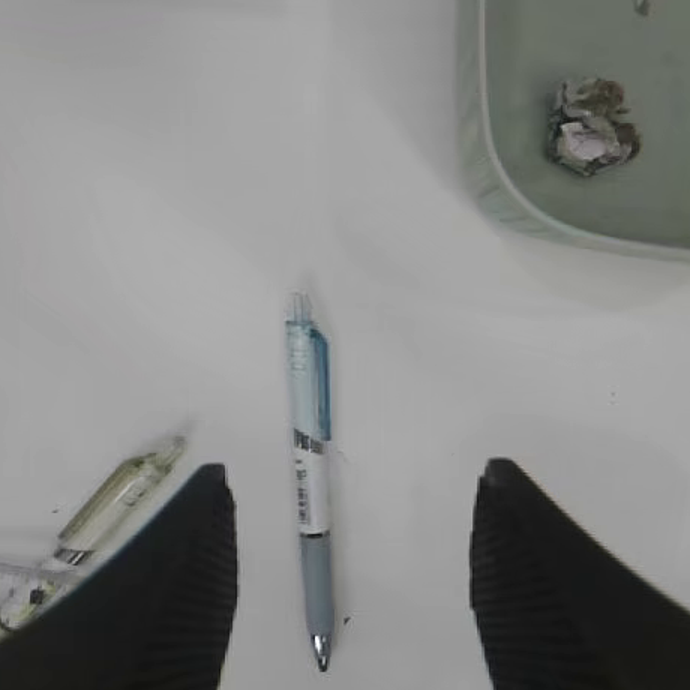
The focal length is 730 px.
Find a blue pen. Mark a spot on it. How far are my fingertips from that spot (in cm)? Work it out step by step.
Where the fingertips would meet: at (351, 482), depth ≈ 12.1 cm
Blue pen: at (308, 470), depth ≈ 28.7 cm
Ahead = object depth - fingertip depth = 28.7 - 12.1 = 16.6 cm
Right of the fingertips ≈ -1.8 cm
Down from the fingertips ≈ 3.0 cm
Straight-line distance = √(ahead² + right² + down²) = √(16.6² + (-1.8)² + 3.0²) = 17.0 cm
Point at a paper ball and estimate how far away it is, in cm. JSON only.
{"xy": [591, 126], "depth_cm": 27.0}
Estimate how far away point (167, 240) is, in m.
0.291
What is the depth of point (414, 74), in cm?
29.4
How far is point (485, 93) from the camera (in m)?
0.202
